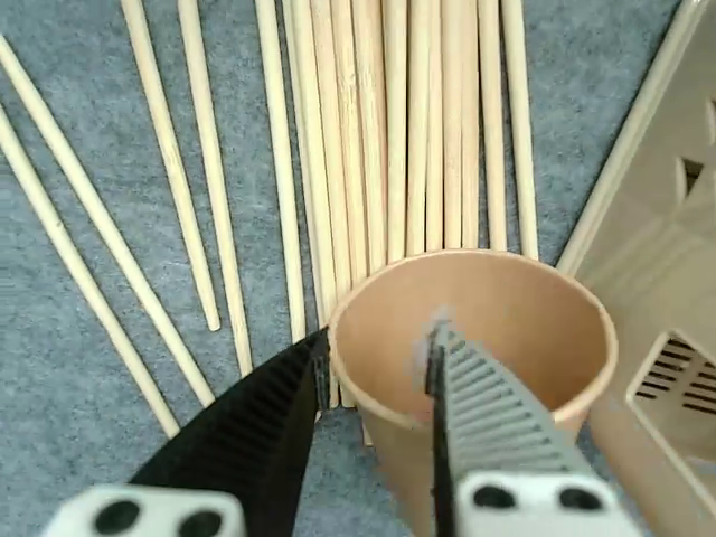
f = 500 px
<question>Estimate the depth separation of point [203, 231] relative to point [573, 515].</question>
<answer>10.6 centimetres</answer>
